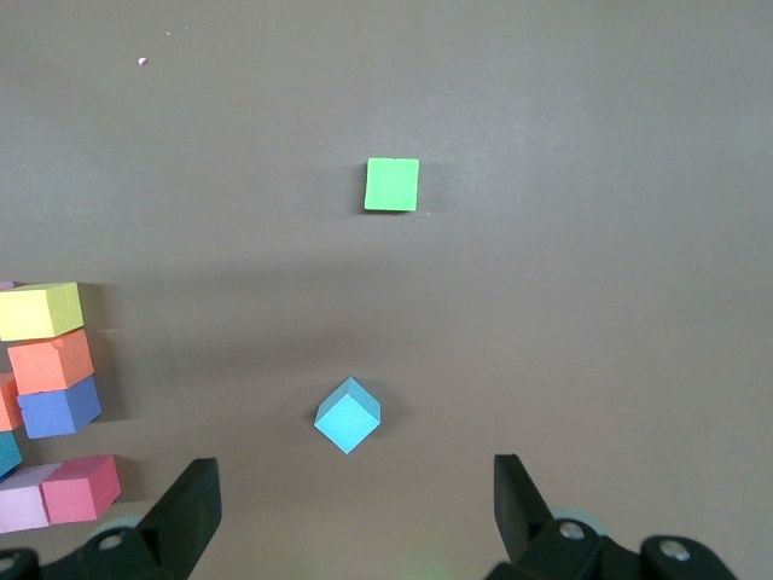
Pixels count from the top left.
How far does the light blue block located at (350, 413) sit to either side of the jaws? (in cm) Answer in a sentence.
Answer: The lateral move that lines the hand up with the light blue block located at (350, 413) is 3.4cm to the left.
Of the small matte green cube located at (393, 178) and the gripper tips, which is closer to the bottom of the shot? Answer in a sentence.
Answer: The gripper tips are closer to the bottom edge than the small matte green cube located at (393, 178).
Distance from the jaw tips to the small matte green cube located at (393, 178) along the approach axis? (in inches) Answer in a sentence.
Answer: The small matte green cube located at (393, 178) lies ahead of the gripper tips, along the gripper axis, by 15.4in.
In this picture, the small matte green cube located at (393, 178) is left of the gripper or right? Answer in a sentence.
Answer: To center on the small matte green cube located at (393, 178), the arm must translate right.
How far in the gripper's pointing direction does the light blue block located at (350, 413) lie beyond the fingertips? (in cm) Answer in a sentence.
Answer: The light blue block located at (350, 413) lies ahead of the gripper tips, along the gripper axis, by 41.2cm.
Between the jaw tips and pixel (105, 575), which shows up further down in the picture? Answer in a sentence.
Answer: Pixel (105, 575) is further down in the picture.
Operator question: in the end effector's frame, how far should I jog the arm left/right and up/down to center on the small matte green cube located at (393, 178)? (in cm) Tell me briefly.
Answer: Shift 1.9cm to the right and 14.6cm up.
